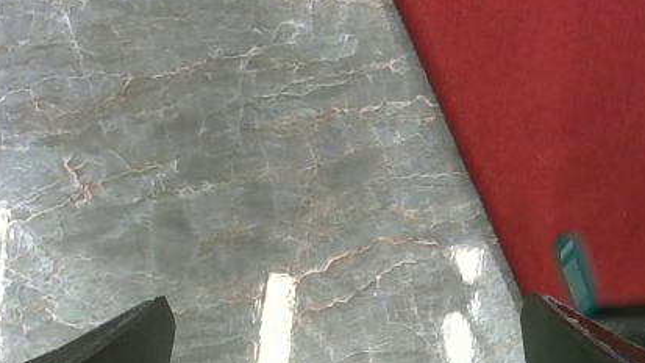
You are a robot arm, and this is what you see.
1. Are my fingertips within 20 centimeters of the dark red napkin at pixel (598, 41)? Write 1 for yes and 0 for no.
0
